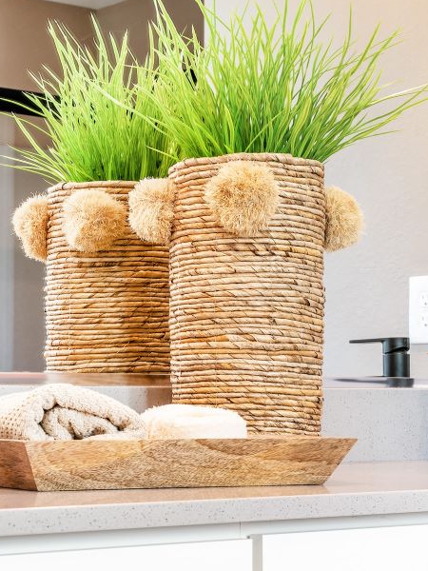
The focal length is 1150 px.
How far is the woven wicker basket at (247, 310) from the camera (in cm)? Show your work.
Edges: (250, 153), (250, 432)
Physical span ≈ 35.0 cm
Apparent span = 432 - 153 = 279 px
Distance from the camera = focal length × physical span / apparent span = 1150 × 35.0 / 279 = 144.3 cm
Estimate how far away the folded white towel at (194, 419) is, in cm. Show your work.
Edges: (143, 421), (246, 422)
Physical span ≈ 11.4 cm
Apparent span = √((246 - 143)² + (422 - 421)²) = 103 px
Distance from the camera = focal length × physical span / apparent span = 1150 × 11.4 / 103 = 127.3 cm
